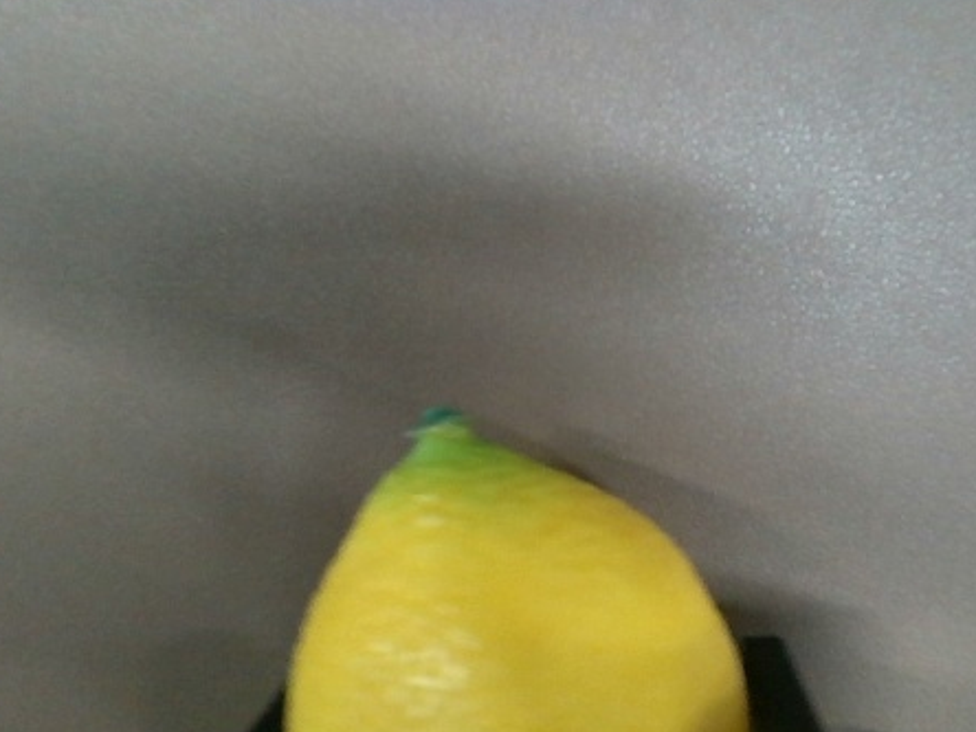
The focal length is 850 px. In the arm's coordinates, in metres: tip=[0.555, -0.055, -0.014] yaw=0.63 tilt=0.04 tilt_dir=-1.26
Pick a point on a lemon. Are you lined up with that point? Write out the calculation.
Lemon: at (517, 689)
Going straight down, the gripper lands at: (551, 666)
Error right in the picture ≈ 0.001 m
Error up in the picture ≈ 0.028 m, after correcting for the viewing angle (in raw pixels, the point is below the landing spot)
Picture right, in the arm's axes = (cos(yaw), sin(yaw)) = (cos(0.63), sin(0.63)) = (0.808, 0.589)
Picture up, in the arm's axes = (-sin(yaw), cos(yaw)) = (-0.589, 0.808)
Move = error right × picture right + error up × picture up = 0.001 × (0.808, 0.589) + 0.028 × (-0.589, 0.808) = (-0.016, 0.023) m
New position = tip + move = (0.555, -0.055) + (-0.016, 0.023) = (0.539, -0.032) m
Distance to move = √((-0.016)² + 0.023²) = 0.028 m
Lined up (within 0.02 m)? 0.028 ≥ 0.02, so no
